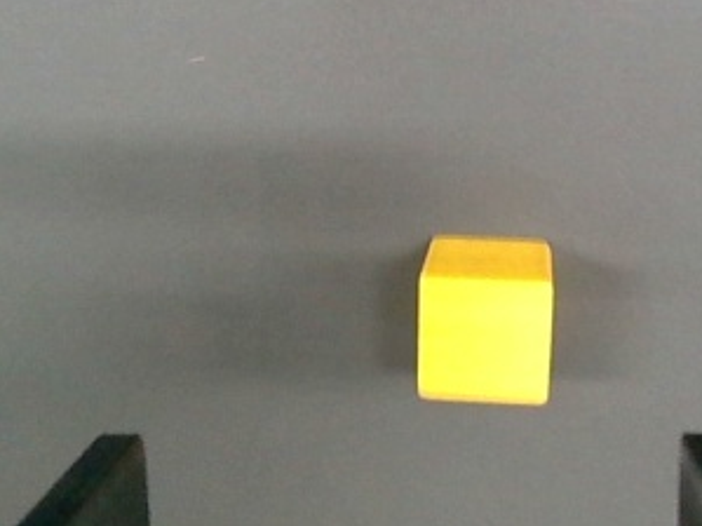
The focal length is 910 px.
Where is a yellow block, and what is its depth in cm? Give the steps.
Position in the image: (482, 287)
Edge pixels: (482, 401), (488, 239)
Apparent size = √((488 − 482)² + (401 − 239)²) = 162 px
Actual size ≈ 6.5 cm
Distance = focal length × actual size / apparent size = 910 × 6.5 / 162 = 36.5 cm
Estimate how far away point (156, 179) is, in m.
0.39
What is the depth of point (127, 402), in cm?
41.2
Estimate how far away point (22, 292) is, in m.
0.40
